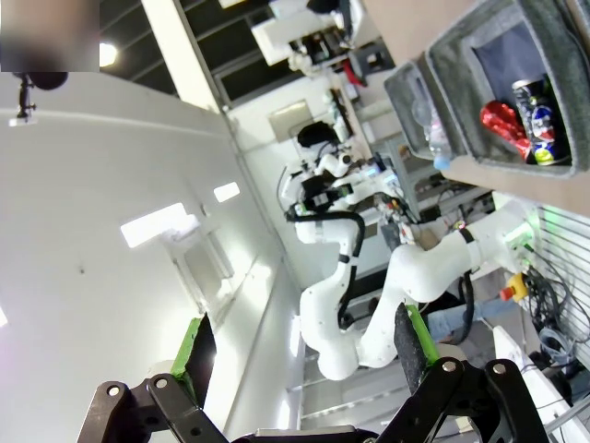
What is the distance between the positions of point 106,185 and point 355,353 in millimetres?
2305

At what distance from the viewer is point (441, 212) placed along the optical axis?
224.1cm

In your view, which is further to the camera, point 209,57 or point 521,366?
point 209,57

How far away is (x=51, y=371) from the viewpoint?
1.257 m

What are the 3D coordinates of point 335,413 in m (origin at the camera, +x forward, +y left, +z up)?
(3.416, -0.473, -2.096)

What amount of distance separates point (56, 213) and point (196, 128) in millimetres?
3384

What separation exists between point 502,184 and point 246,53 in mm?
5637

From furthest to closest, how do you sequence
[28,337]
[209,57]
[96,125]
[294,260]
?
[294,260]
[209,57]
[96,125]
[28,337]

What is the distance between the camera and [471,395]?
0.276 feet

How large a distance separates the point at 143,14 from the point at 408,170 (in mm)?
4896

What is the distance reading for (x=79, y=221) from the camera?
1929 millimetres

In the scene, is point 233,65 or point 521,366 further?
point 233,65

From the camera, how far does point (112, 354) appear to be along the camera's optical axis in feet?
5.598

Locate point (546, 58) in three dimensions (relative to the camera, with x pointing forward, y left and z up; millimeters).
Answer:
(231, -247, 166)

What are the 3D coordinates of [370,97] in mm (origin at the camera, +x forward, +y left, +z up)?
(4919, -1199, 2050)

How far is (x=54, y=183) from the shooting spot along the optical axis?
1.816 meters

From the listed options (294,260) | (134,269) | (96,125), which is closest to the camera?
(134,269)

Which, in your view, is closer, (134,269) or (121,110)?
(134,269)

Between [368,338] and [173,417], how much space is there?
0.838m

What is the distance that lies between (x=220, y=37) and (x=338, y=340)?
5.678m

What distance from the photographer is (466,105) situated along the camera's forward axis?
0.503 metres

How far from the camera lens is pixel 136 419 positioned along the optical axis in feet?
0.292

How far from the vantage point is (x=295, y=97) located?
5.897 metres
